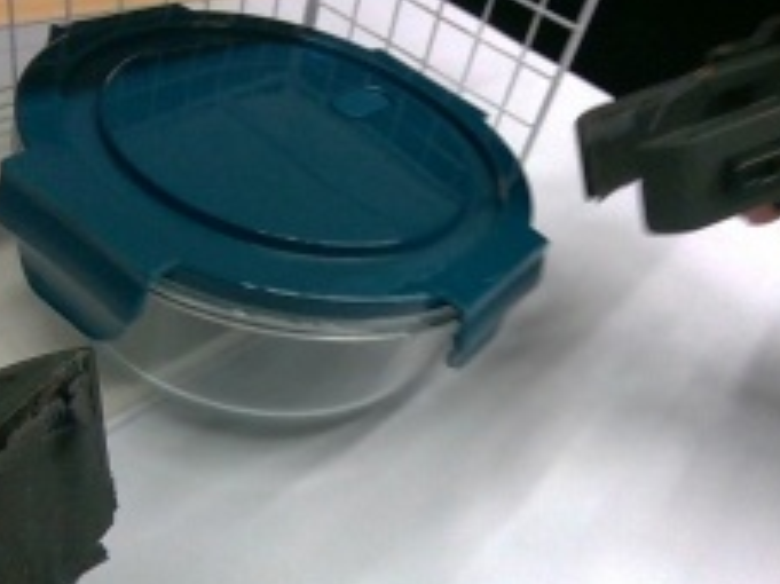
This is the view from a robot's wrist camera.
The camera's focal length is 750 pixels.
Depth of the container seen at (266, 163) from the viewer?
Close to 20.6 centimeters.
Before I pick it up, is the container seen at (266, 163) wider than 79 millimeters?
yes
